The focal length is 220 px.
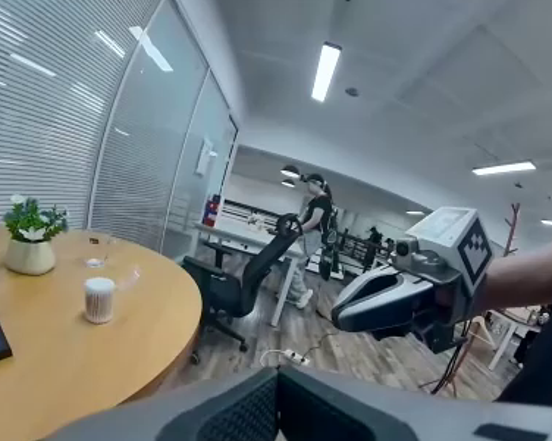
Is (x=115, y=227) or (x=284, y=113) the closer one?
(x=115, y=227)

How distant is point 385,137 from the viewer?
3778 mm

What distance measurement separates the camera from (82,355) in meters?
0.233

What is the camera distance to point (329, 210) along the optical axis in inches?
91.29

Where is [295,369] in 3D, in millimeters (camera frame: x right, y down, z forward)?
(10, 74, 94)

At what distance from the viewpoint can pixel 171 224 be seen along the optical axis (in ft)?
7.936

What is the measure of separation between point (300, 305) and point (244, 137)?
3086 mm

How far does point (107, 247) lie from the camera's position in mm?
551

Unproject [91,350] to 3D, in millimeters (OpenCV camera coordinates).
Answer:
(-294, 197, 250)

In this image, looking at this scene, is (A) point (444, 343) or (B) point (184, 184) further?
(B) point (184, 184)

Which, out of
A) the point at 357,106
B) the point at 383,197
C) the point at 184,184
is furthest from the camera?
the point at 383,197

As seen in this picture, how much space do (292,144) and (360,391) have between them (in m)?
4.150

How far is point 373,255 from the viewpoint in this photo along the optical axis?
4003mm

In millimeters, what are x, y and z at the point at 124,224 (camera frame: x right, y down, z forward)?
(-1237, 2, 1599)

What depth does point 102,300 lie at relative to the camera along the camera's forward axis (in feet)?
1.051

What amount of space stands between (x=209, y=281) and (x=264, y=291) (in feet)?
5.047

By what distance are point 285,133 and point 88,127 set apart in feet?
10.883

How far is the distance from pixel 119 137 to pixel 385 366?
283.2 cm

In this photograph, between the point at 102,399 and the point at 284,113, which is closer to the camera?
the point at 102,399

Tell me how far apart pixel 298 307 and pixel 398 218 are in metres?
3.112

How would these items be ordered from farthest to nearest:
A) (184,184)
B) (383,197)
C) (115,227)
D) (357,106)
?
1. (383,197)
2. (357,106)
3. (184,184)
4. (115,227)

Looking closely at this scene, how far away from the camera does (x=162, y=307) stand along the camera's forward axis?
452mm

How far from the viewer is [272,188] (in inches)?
174.43
